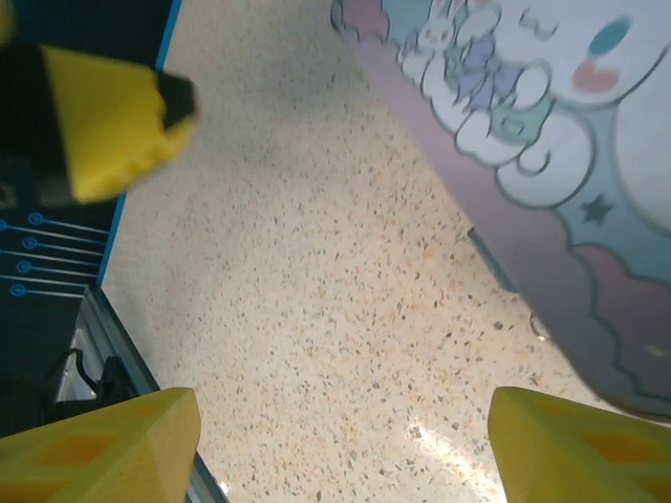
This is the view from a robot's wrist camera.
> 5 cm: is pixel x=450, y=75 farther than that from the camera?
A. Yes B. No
A
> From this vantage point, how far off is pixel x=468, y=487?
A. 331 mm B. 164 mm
B
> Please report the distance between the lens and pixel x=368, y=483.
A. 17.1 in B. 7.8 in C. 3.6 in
B
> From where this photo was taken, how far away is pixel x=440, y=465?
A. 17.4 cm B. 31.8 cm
A
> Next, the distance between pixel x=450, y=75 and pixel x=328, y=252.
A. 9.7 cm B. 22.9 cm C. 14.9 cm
C
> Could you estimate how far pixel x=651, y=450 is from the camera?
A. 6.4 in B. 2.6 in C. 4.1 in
B
